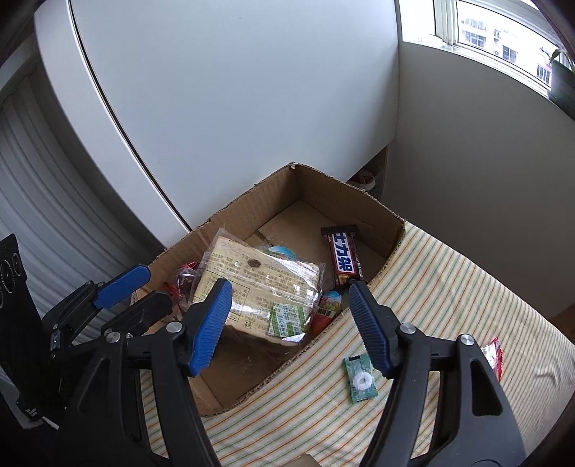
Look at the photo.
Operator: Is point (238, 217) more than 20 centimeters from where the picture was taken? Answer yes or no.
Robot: Yes
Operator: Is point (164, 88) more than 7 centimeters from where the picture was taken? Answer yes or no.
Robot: Yes
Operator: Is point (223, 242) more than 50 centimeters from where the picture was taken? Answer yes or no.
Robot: No
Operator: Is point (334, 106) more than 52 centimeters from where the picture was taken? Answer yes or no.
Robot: No
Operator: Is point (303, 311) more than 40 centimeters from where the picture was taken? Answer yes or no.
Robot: No
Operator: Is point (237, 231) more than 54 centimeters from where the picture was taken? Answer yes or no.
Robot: No
